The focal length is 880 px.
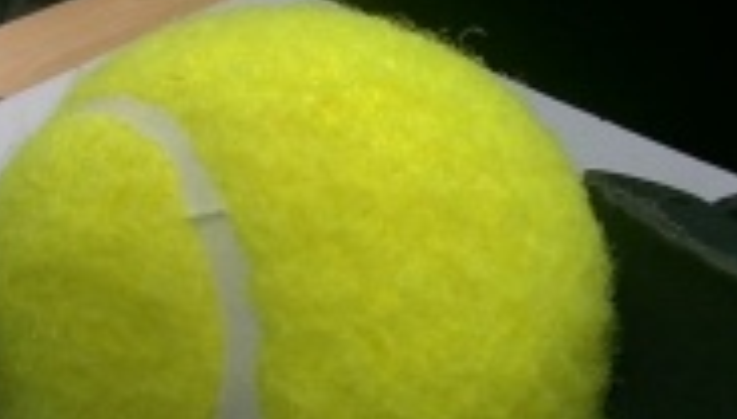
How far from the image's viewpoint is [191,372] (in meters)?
0.080

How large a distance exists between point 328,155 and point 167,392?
0.027 meters

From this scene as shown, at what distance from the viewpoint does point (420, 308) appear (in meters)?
0.083

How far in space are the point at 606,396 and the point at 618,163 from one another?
0.453 m

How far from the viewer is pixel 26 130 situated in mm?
449

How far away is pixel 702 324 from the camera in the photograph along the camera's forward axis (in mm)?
92

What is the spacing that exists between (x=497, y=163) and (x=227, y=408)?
0.122 ft

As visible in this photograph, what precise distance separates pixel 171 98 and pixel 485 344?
3.9 centimetres

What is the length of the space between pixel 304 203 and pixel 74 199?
0.91 inches

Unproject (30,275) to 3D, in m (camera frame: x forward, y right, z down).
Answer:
(0.084, -0.034, 0.007)

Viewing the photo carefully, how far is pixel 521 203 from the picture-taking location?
0.093m

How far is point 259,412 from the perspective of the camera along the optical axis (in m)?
0.080

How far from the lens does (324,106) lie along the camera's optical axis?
0.286ft

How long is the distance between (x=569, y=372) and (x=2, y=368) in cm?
5.9

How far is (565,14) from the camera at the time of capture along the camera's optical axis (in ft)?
3.665

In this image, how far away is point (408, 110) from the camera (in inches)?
3.57

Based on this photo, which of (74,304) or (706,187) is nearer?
(74,304)

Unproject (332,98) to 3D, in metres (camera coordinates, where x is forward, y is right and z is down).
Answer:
(0.088, -0.004, -0.011)

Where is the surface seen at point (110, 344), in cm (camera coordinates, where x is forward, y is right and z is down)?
(8.1, -2.5, 1.3)

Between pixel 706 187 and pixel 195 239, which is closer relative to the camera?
pixel 195 239
